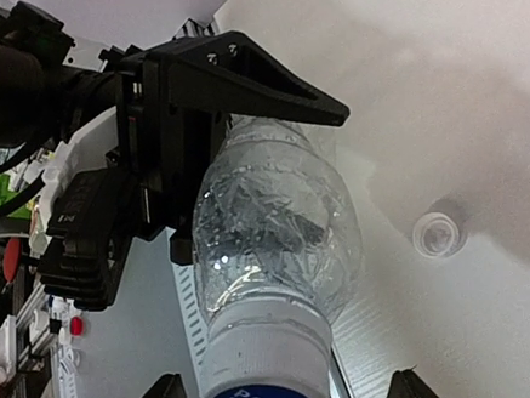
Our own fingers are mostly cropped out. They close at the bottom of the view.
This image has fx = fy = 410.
**Question:** how much further forward from the jaw tips to the bottle at x=275, y=226
I need it in mm.
**Answer:** 40 mm

**Question:** How far sideways, vertically and forward or back is the white cap at x=265, y=365 from the tool tip (mm)?
**Answer:** left 5 mm, then up 19 mm, then back 6 mm

**Question:** How far is the bottle at x=275, y=226 displaced sideways from the gripper fingers (mm)?
**Answer:** left 3 mm

